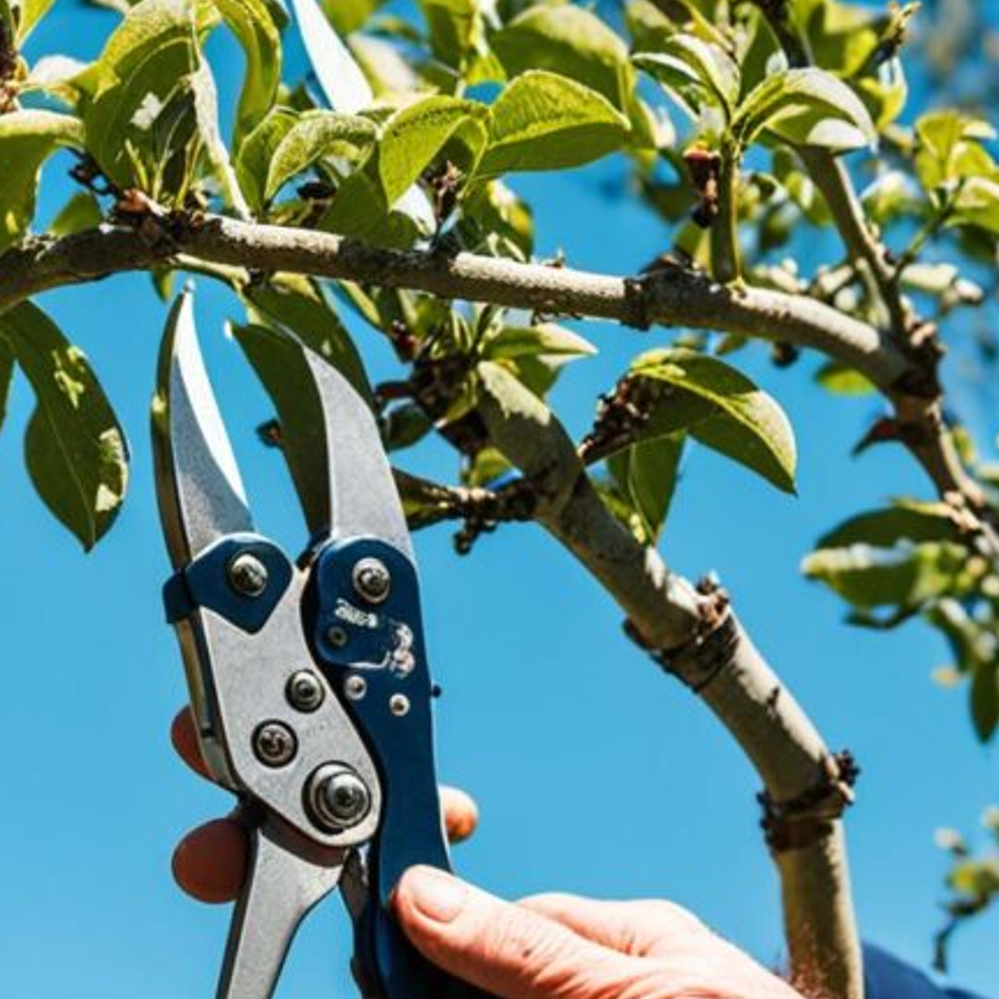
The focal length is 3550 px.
Query: How far is the pruning shears at (309, 726) from the green leaf at (68, 427)?
Result: Around 9.4 centimetres.
Query: How far from the camera would you say the pruning shears at (309, 726) is?
Result: Around 86.1 centimetres.
Query: Depth reading at the green leaf at (68, 427)?
Result: Around 84.5 centimetres.
Query: what is distance of the surface at (511, 383) to the camera
Result: Around 95.5 centimetres.
Query: What depth would a depth sensor at the camera report for the surface at (369, 740)?
Result: Around 87.4 centimetres.
Query: I'd like the distance from the camera to the surface at (353, 817).
Result: Around 86.1 centimetres.
